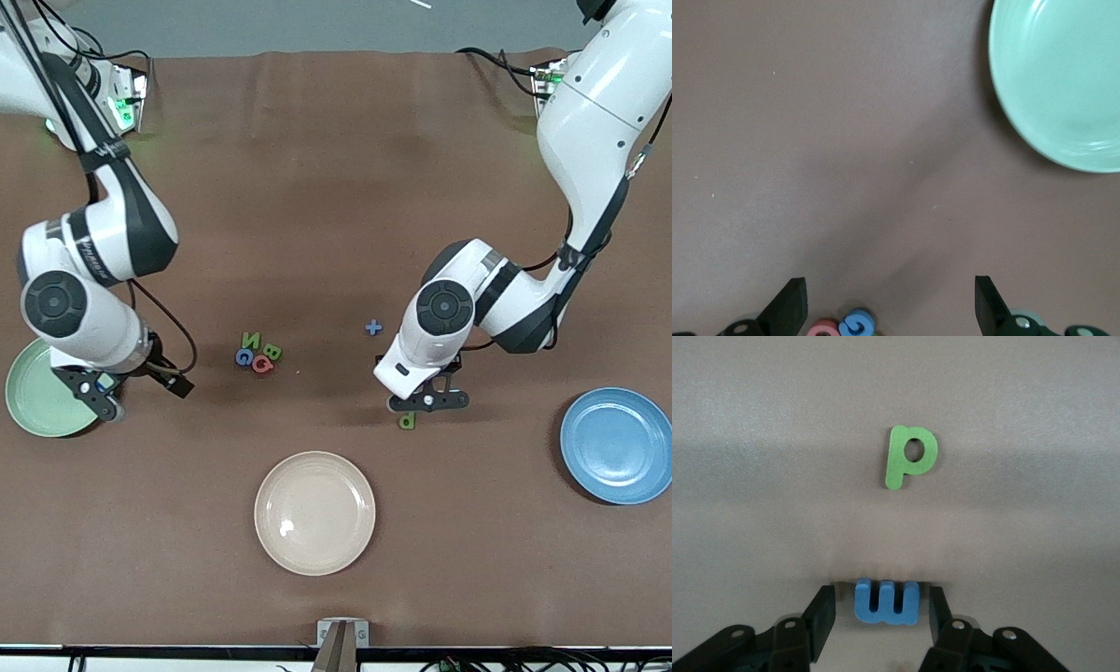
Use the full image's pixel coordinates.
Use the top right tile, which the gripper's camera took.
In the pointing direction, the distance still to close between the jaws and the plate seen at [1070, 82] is 8.2 centimetres.
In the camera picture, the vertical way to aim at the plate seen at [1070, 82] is up.
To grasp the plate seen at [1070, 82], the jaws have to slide right.
